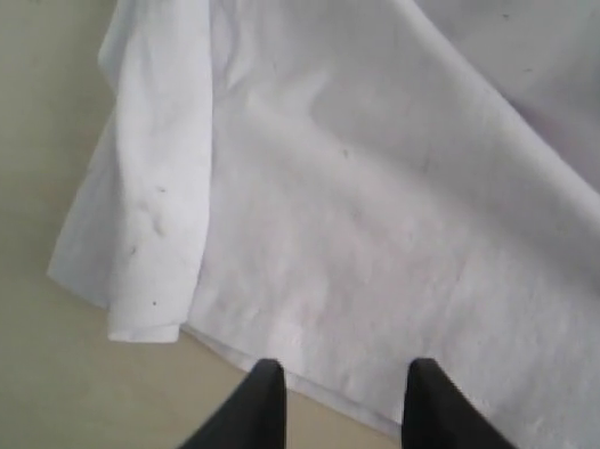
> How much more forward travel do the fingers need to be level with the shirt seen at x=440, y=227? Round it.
0.11 meters
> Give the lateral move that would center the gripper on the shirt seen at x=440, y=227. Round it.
right: 0.04 meters
